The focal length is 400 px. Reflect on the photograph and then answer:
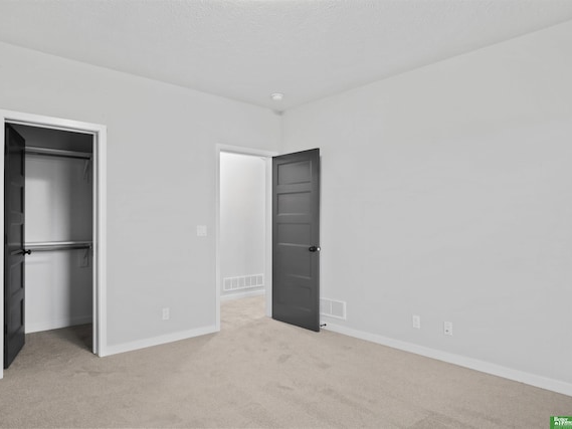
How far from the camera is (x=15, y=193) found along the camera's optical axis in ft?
11.5

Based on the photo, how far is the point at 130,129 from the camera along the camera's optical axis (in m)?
3.80

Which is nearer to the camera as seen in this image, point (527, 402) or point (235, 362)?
point (527, 402)

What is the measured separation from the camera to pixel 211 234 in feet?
14.4

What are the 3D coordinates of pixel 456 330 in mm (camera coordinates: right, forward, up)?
(1467, 3439, -993)

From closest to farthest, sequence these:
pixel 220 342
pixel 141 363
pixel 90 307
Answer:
pixel 141 363
pixel 220 342
pixel 90 307

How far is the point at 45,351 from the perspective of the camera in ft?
12.1

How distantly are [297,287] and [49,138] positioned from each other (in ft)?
10.4

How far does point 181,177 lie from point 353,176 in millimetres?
1836

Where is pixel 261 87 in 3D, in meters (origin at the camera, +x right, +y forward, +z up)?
(-0.26, 4.19, 1.34)

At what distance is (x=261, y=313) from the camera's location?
5.21 m

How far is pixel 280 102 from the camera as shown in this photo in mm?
4726

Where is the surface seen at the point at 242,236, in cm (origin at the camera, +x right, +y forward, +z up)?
(-70, 635, -36)

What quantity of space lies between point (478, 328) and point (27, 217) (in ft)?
15.8

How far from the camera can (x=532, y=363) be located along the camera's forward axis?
9.97ft

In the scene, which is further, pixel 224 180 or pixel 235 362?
pixel 224 180

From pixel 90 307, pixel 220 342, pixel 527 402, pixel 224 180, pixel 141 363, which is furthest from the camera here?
pixel 224 180

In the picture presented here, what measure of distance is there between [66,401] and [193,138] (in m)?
2.68

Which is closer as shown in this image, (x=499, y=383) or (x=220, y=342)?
(x=499, y=383)

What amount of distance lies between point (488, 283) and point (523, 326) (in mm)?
386

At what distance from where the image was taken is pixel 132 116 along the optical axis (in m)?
3.82

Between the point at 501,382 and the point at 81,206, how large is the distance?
4789 mm

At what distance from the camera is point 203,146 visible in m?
4.34
